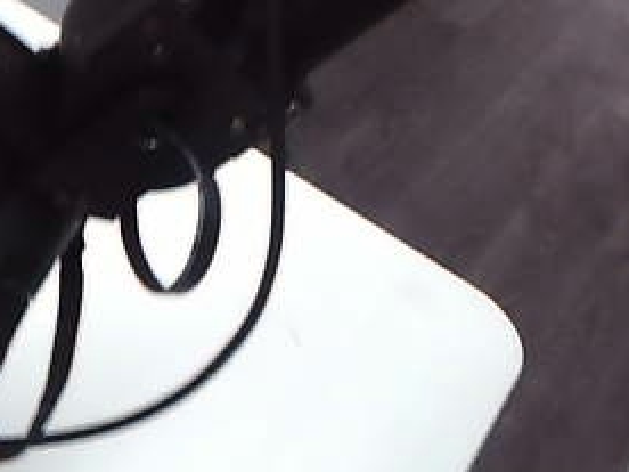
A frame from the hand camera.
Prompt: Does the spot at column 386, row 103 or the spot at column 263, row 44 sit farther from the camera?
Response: spot at column 386, row 103

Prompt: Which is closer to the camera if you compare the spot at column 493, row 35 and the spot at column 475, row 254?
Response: spot at column 475, row 254

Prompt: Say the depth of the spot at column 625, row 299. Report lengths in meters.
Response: 1.86

